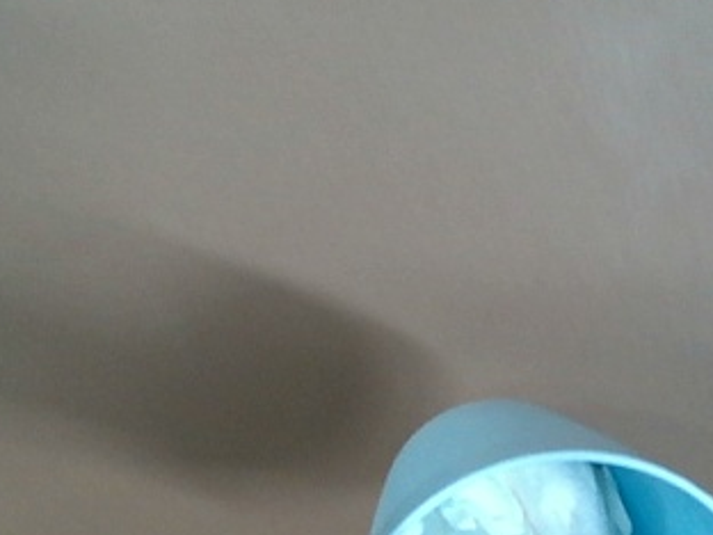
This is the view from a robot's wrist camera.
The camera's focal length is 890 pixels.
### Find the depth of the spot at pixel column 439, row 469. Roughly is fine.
~168 mm.

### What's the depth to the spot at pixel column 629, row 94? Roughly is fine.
~268 mm.

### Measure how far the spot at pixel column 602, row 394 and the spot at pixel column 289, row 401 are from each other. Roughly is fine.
~103 mm.

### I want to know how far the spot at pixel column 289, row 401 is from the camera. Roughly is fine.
~285 mm.

